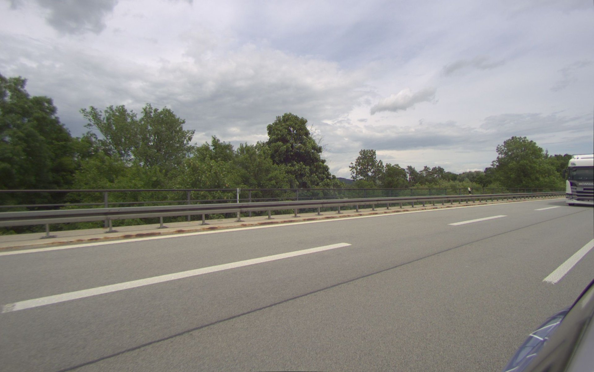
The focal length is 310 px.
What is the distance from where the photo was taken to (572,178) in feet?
76.8

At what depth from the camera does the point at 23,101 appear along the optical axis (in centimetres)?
2685

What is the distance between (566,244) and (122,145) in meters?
52.6

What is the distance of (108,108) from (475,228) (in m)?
51.1

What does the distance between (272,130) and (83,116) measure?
33.8m

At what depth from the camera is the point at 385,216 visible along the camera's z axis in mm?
13124

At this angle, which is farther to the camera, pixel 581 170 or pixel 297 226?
pixel 581 170

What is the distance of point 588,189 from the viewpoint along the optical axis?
22.5m

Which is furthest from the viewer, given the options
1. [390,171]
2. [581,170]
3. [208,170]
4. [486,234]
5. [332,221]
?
[390,171]

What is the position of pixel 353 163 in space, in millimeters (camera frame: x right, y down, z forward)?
(14082, -4308, 71750)

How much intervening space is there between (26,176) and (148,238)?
27.2 meters

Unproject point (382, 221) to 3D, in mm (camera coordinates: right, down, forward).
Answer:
(3343, 1410, 11442)

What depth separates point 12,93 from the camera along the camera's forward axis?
89.9ft

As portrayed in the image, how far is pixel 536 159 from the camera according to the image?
7583 centimetres

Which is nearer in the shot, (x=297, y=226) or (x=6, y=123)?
(x=297, y=226)

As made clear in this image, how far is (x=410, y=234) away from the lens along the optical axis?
28.6 feet

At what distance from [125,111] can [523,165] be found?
3569 inches

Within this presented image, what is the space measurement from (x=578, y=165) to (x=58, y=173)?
46.4 m

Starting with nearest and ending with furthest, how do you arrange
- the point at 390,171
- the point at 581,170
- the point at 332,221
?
1. the point at 332,221
2. the point at 581,170
3. the point at 390,171

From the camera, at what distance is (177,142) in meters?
48.1

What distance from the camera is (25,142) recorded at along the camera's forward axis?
2831 cm

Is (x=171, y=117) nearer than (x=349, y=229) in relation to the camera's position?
No

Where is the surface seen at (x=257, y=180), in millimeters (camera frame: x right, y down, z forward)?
(-2770, -113, 24033)
